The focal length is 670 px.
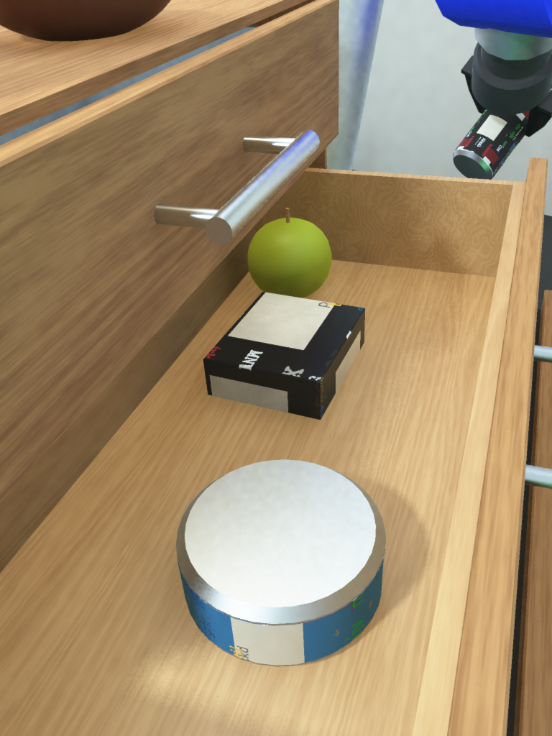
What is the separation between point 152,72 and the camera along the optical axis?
0.51 meters

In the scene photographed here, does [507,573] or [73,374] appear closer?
[507,573]

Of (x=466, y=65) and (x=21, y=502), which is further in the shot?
(x=466, y=65)

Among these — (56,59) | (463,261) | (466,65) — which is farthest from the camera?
(466,65)

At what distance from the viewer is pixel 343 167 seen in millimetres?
611

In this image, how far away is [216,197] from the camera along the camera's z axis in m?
0.31

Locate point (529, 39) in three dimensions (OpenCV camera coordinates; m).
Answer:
(0.218, -0.282, 0.573)

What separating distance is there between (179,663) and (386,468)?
0.14 m

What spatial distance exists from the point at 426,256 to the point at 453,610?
36.5cm

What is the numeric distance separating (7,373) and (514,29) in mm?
533

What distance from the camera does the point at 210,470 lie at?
0.35 meters

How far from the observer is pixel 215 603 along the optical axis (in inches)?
9.62

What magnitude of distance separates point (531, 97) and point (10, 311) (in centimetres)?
62.0

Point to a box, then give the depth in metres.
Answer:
(286, 354), 0.385 metres

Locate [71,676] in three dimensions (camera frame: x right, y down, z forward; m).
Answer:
(-0.079, 0.119, 0.258)

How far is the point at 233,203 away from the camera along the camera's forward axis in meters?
0.25

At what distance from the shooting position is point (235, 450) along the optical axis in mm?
360

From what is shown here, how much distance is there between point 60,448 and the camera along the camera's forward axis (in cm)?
32.9
